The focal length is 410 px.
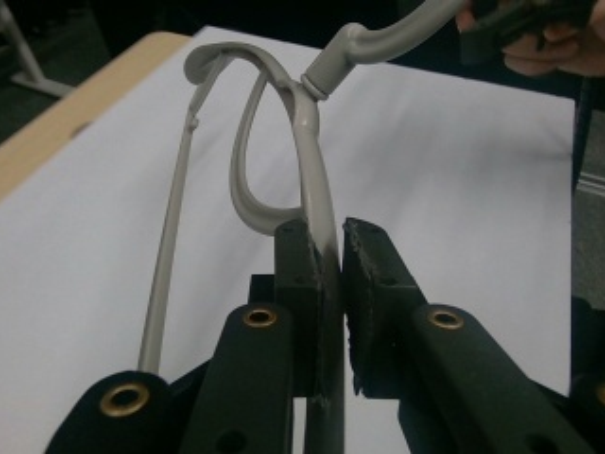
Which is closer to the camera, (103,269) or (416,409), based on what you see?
(416,409)

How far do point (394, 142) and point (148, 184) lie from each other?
260 millimetres

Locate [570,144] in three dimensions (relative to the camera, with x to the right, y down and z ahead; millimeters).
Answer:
(287, -88, 446)

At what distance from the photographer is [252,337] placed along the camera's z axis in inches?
2.60

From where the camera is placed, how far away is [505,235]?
14.54 inches

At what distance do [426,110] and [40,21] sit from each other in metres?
2.364

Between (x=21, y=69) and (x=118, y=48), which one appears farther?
(x=21, y=69)

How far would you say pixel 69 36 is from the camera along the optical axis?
80.46 inches

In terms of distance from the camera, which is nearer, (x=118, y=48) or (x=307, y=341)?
(x=307, y=341)

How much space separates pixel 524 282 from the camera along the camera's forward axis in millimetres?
339

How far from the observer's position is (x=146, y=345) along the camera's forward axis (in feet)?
0.981

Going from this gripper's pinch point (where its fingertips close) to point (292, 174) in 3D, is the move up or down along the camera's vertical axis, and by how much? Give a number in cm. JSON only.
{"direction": "up", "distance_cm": 6.0}

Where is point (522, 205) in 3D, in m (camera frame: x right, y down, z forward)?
(0.208, -0.021, 0.392)

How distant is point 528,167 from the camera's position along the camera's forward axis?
16.67 inches

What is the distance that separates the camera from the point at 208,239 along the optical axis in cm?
36.3

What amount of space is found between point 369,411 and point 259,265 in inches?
5.54

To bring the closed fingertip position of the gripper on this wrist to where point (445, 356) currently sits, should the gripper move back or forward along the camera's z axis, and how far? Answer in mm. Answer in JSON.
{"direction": "back", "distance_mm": 52}

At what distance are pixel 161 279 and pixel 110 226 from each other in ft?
0.269

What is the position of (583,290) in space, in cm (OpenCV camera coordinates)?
(75.6, 17.1, 111.8)

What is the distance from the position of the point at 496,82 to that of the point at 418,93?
133mm

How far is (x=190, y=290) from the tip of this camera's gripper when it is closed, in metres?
0.242

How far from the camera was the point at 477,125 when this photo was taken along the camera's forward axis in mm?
465

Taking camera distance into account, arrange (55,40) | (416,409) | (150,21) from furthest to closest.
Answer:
(55,40)
(150,21)
(416,409)

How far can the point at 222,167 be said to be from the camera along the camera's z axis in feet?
1.382

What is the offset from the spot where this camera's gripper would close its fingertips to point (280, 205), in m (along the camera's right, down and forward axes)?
(-0.027, -0.028, 0.276)

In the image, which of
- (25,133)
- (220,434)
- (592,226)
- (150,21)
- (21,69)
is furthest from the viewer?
(21,69)

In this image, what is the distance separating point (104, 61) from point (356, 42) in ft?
6.988
